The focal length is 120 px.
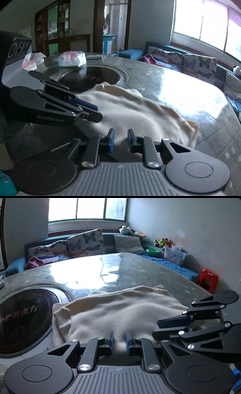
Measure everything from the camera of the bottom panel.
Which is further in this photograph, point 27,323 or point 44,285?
point 44,285

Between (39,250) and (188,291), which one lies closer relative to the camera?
(188,291)

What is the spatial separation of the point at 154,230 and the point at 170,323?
262.4cm

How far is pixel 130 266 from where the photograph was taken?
19.06 inches

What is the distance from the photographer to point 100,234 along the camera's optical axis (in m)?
1.76

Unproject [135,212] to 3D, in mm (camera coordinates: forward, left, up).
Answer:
(2432, -385, 2115)

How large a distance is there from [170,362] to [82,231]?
2471mm

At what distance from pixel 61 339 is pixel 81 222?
8.822 feet

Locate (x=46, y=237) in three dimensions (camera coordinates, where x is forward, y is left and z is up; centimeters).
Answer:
(142.8, 115.4, 94.7)

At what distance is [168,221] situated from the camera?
6.184 feet

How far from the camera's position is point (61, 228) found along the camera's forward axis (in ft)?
6.31

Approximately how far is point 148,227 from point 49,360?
2.87 meters

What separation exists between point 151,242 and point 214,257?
1.31m

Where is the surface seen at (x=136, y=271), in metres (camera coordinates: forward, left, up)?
(0.440, -0.062, 0.092)

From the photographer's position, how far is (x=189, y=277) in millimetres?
1408

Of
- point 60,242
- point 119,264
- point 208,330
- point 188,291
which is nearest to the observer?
point 208,330

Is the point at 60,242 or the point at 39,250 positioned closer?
the point at 39,250

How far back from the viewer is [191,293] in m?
0.34

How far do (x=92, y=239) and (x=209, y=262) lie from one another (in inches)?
77.75

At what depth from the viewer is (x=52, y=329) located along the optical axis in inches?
6.79

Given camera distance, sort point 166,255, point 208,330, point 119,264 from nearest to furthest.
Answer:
point 208,330, point 119,264, point 166,255

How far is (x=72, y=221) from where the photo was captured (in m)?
1.98

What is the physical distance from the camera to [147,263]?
0.56m
